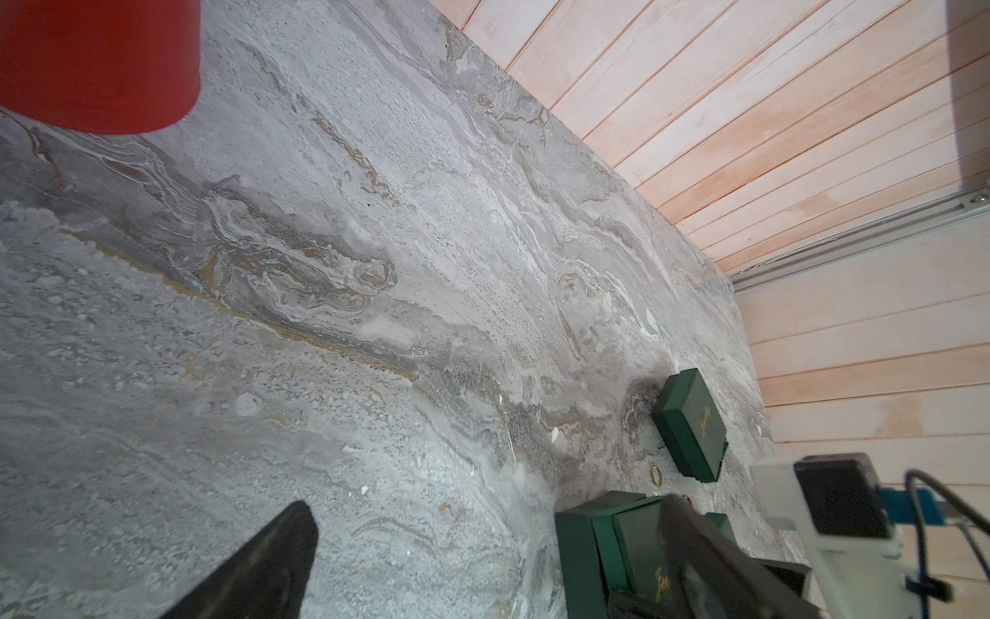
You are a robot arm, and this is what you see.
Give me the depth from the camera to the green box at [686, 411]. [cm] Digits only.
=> 36.2
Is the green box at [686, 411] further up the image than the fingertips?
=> yes
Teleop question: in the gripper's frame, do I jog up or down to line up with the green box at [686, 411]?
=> down
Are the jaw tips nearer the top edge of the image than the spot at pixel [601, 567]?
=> yes
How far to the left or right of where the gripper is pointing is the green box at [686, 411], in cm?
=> right 20.9
